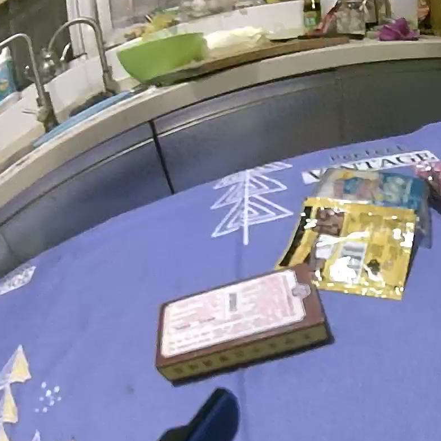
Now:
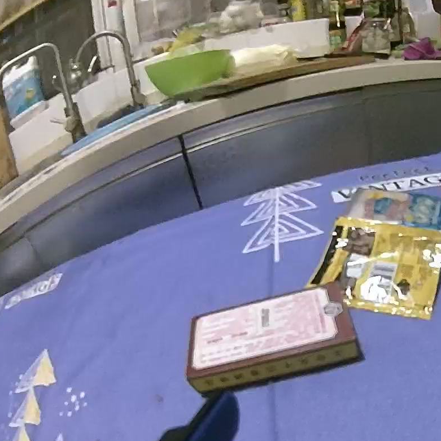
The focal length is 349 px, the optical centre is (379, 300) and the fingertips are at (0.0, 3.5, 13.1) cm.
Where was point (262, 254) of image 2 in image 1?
[231, 238]
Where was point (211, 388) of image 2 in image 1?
[181, 376]
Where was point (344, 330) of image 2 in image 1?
[312, 312]
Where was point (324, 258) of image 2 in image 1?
[293, 239]
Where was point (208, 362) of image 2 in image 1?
[177, 349]
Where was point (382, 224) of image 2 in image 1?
[352, 204]
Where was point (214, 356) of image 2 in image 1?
[183, 343]
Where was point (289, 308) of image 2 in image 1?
[257, 291]
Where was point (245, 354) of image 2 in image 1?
[214, 340]
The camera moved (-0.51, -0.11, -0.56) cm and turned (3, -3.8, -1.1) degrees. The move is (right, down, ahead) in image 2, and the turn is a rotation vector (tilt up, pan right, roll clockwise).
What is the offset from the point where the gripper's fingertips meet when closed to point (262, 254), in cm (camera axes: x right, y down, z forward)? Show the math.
Match in image 1: (231, 238)
Lens distortion: too large to triangulate
Estimated depth ≈ 33.3 cm
Right of the camera ≈ -11.7 cm
Down from the camera ≈ -4.5 cm
From the fingertips = (right, down, depth) - fingertips = (-11.7, -4.5, 33.3) - (0.0, 3.5, 13.1) = (-11.7, -8.0, 20.2) cm
Would the fingertips close on that exact spot? no
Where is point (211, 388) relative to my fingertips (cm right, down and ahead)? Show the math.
Match in image 1: (181, 376)
Lens distortion: too large to triangulate
Estimated depth ≈ 21.7 cm
Right of the camera ≈ -11.7 cm
Down from the camera ≈ 6.1 cm
From the fingertips = (right, down, depth) - fingertips = (-11.7, 6.1, 21.7) - (0.0, 3.5, 13.1) = (-11.7, 2.6, 8.6) cm
Would the fingertips close on that exact spot? no
